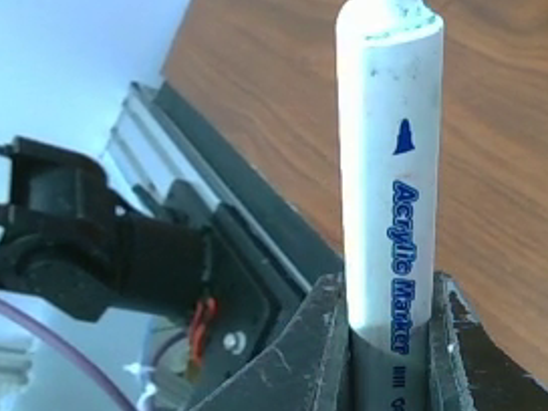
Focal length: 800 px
What distance is there between the spot at pixel <172, 89> and the spot at pixel <45, 291> (centimeters)? Tell me briefly.
Answer: They're about 28.9 cm apart.
Which is further off, the spot at pixel <45, 291> or the spot at pixel <172, 89>? Tell me briefly.
Answer: Looks like the spot at pixel <172, 89>.
Compute the depth of the spot at pixel <3, 281> in camera coordinates. Measure in centimeters. Tell me briefly.
Answer: The camera is 47.5 cm from the spot at pixel <3, 281>.
So how far away from us is the spot at pixel <520, 146> in this picture (centimeters)? Tell me briefly.
Answer: Its depth is about 34.2 cm.
Would you say the spot at pixel <379, 260> is behind the spot at pixel <313, 35>, depth-wise, from the camera's view? Reply YES or NO.
Answer: NO
